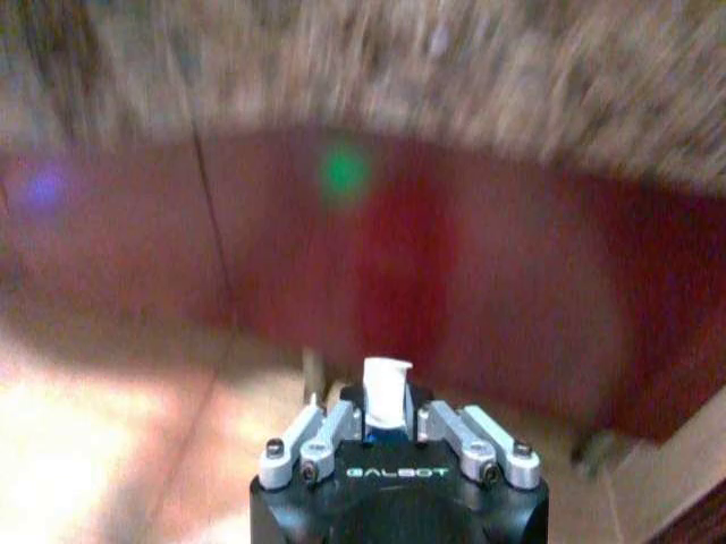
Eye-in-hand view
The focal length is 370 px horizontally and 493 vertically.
From this vantage point, how far off is the spot at (354, 287)? -> 22.7 in
The spot at (558, 524) is how far from the camera? -> 28.8 in
Does the spot at (530, 278) lie farther from the camera than the spot at (210, 338)? True or false? -> false
